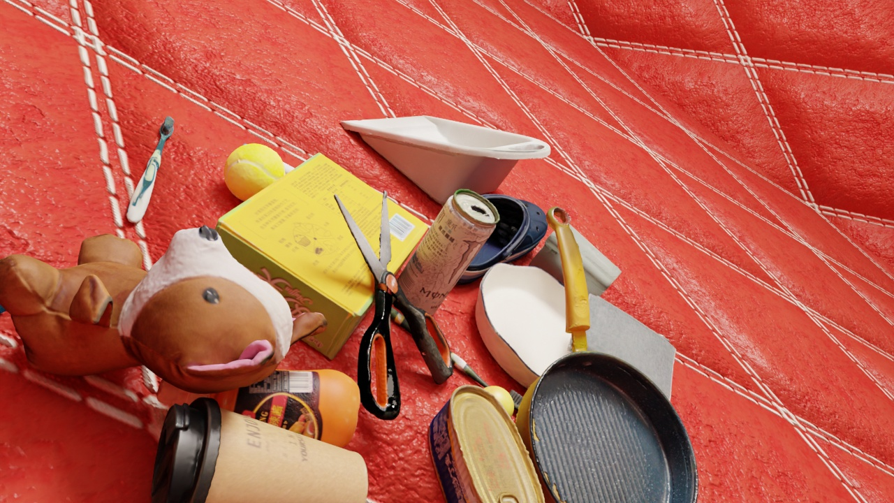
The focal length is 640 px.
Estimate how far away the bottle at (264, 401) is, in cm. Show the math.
Edges: (161, 381), (355, 429)
True size parallel to the image plane: about 15.6 cm
Size in pixels = sqrt((355 - 161)^2 + (429 - 381)^2) = 200 px
Distance = focal length * true size / size in pixels = 640 * 15.6 / 200 = 49.9 cm
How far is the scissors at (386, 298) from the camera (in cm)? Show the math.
Edges: (339, 198), (366, 409)
True size parallel to the image plane: about 20.0 cm
Size in pixels = sqrt((366 - 339)^2 + (409 - 198)^2) = 213 px
Distance = focal length * true size / size in pixels = 640 * 20.0 / 213 = 60.1 cm
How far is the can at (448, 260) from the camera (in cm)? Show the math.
Edges: (484, 197), (410, 302)
True size parallel to the image plane: about 14.0 cm
Size in pixels = sqrt((484 - 410)^2 + (302 - 197)^2) = 128 px
Distance = focal length * true size / size in pixels = 640 * 14.0 / 128 = 70.0 cm
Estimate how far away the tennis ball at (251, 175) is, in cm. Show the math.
Edges: (226, 184), (277, 152)
True size parallel to the image plane: about 6.7 cm
Size in pixels = sqrt((277 - 226)^2 + (184 - 152)^2) = 60 px
Distance = focal length * true size / size in pixels = 640 * 6.7 / 60 = 71.5 cm
